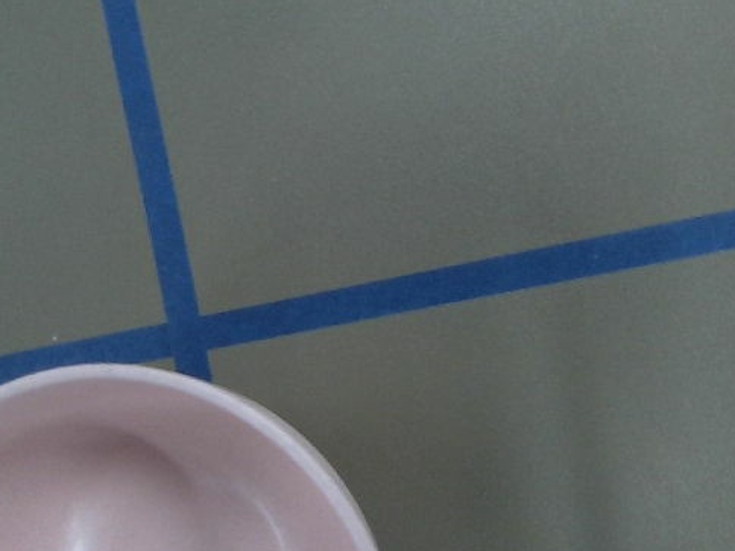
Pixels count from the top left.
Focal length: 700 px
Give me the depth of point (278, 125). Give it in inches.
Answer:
Depth: 7.8 in.
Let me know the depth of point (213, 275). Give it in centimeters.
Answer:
Close to 20.2 cm.
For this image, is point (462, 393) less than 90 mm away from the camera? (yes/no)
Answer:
No
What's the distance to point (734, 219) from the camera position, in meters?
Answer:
Depth: 0.189 m.
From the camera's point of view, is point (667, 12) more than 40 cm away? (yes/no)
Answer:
No
